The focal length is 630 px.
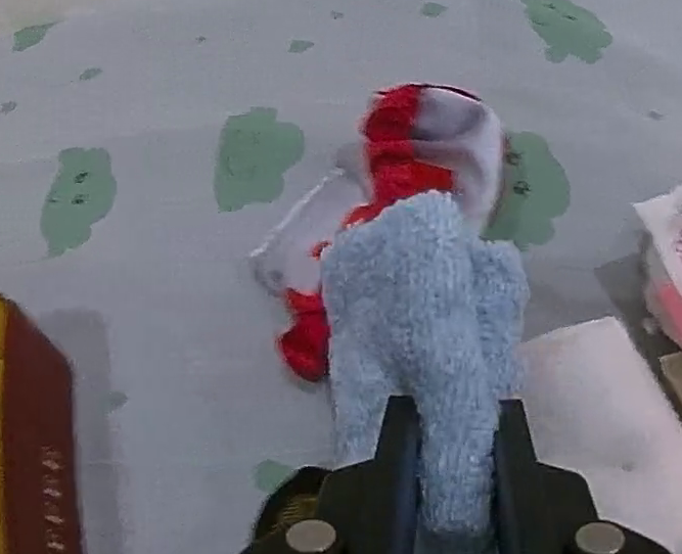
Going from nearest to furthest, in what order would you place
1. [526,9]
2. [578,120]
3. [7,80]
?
[578,120] < [526,9] < [7,80]

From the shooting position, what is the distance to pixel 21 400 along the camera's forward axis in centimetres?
20.0

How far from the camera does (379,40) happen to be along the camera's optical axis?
1.077 feet

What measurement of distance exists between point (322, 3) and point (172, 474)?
0.273 metres

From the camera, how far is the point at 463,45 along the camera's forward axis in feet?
1.040

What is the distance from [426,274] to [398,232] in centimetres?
1.1

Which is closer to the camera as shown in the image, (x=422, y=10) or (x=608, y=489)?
(x=608, y=489)

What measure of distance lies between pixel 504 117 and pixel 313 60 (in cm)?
10.9

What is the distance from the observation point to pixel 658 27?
1.019ft

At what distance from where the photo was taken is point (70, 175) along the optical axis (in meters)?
0.311

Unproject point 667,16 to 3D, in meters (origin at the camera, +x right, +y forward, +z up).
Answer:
(0.190, 0.314, 0.156)

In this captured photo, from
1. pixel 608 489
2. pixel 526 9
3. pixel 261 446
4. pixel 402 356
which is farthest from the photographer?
pixel 526 9

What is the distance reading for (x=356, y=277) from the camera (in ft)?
0.442

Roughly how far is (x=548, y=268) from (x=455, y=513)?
158 mm

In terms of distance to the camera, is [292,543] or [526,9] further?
[526,9]

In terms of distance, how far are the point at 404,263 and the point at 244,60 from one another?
25.0 cm

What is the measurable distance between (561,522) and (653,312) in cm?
15.7

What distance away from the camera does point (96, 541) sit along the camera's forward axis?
21.0 centimetres

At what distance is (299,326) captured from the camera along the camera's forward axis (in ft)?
0.705

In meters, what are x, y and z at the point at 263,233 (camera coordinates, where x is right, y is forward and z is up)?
(-0.034, 0.273, 0.019)

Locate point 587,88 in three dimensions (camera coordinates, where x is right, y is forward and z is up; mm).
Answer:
(123, 292, 96)

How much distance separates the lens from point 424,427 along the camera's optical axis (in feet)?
0.365

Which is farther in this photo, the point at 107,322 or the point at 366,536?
the point at 107,322
